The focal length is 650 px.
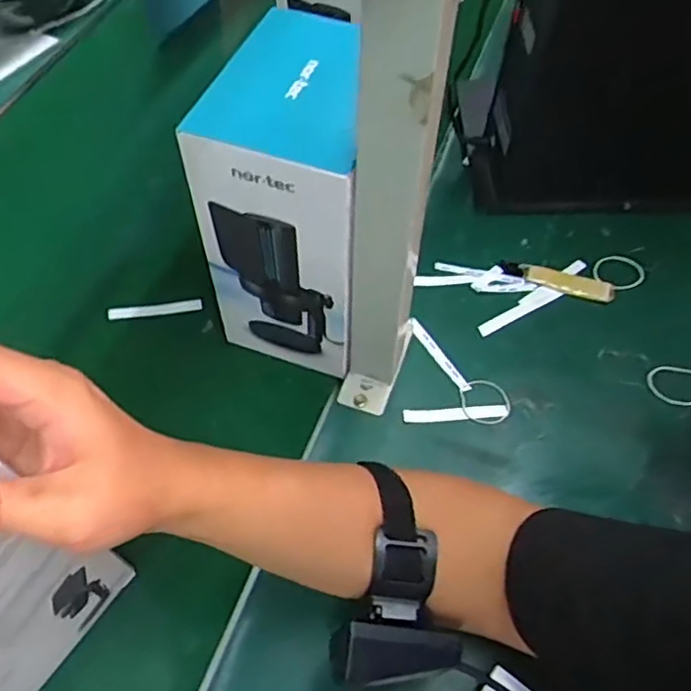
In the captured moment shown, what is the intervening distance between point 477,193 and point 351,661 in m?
0.503

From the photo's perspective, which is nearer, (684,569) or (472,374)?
(684,569)

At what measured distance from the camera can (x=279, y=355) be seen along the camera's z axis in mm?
580

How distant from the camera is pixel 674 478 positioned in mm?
523

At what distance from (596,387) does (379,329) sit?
0.692 ft

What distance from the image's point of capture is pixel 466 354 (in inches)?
22.87

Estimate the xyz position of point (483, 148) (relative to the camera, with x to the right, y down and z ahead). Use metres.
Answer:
(0.147, -0.210, 0.693)

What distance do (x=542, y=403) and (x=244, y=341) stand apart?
265 mm

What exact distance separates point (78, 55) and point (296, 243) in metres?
0.606

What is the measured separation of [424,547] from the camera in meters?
0.370

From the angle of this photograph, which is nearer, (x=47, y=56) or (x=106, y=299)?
(x=106, y=299)

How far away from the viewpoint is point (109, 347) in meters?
0.614

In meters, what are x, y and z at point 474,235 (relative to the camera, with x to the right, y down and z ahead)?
(0.135, -0.116, 0.683)

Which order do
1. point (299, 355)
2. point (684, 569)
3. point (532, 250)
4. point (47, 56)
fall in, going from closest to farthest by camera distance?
point (684, 569)
point (299, 355)
point (532, 250)
point (47, 56)

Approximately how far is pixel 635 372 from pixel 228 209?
0.382 meters

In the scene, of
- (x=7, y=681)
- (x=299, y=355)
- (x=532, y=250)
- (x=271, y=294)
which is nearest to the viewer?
(x=7, y=681)

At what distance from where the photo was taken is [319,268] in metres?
0.462

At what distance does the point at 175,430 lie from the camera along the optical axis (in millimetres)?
638

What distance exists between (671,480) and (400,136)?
0.365 meters

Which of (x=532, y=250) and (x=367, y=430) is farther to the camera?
(x=532, y=250)

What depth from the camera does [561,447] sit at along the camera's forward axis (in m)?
0.546

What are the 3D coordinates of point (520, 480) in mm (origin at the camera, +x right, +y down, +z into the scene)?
(142, 109, 528)

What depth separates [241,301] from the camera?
20.99 inches
